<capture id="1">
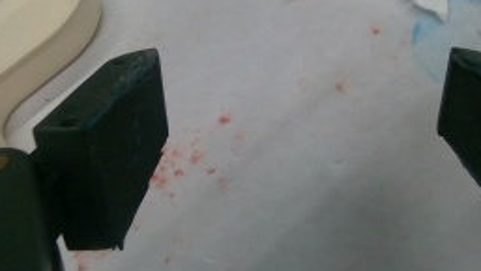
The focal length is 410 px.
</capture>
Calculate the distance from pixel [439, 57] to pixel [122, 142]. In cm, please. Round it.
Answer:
~11 centimeters
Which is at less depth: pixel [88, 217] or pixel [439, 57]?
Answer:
pixel [88, 217]
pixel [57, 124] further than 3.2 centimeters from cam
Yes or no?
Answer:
yes
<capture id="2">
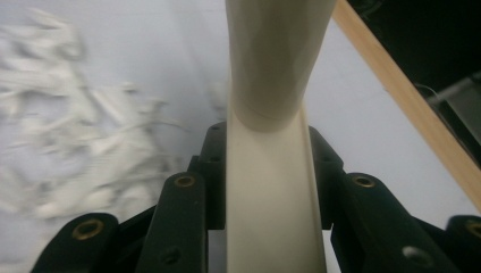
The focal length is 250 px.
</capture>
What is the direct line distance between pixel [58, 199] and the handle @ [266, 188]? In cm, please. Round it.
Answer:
~10 centimeters
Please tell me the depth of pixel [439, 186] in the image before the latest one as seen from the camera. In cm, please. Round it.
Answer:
~12 centimeters
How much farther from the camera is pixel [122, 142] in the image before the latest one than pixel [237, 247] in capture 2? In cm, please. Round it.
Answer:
2 centimeters
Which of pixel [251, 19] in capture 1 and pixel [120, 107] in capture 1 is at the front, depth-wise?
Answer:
pixel [120, 107] in capture 1
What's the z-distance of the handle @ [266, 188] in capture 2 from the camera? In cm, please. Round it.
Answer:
~8 centimeters
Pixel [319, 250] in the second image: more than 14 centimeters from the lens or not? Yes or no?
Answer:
no
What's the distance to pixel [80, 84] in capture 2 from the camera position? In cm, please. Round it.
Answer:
~14 centimeters
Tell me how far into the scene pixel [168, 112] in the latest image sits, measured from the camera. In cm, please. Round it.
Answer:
~15 centimeters
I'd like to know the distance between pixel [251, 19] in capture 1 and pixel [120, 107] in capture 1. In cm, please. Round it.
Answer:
~11 centimeters
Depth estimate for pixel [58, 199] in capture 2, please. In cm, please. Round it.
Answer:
~11 centimeters
